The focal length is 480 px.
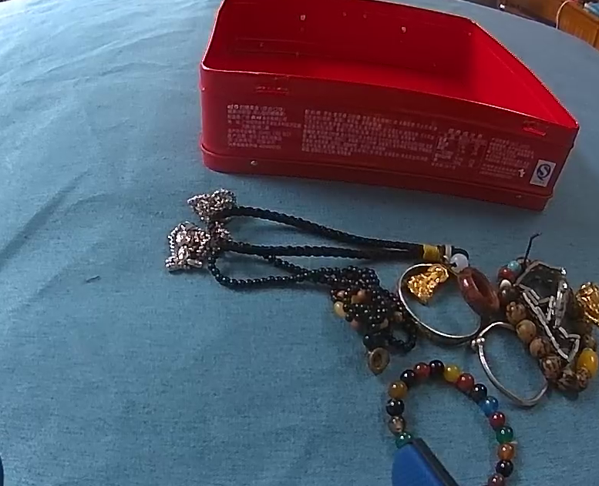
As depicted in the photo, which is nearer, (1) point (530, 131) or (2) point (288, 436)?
(2) point (288, 436)

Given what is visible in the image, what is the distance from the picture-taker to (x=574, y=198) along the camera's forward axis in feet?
1.114

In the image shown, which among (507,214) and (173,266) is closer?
(173,266)

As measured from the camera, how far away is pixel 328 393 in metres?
0.192

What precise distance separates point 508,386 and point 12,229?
280 millimetres

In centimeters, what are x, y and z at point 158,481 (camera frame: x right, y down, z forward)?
(-5.0, 8.8, 15.3)

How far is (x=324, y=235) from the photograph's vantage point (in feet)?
0.858

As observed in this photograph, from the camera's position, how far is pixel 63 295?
0.692 feet

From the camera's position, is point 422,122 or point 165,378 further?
point 422,122

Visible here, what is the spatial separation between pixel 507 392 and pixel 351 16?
377 millimetres

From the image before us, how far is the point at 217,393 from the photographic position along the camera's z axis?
0.605 ft

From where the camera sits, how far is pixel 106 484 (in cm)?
14.9

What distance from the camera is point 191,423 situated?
173 mm

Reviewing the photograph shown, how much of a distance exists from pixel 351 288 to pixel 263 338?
49mm

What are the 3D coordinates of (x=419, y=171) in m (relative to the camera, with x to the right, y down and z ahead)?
(0.077, -0.046, 0.294)

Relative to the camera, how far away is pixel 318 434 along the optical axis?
0.584ft

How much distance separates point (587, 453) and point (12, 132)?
43.1cm
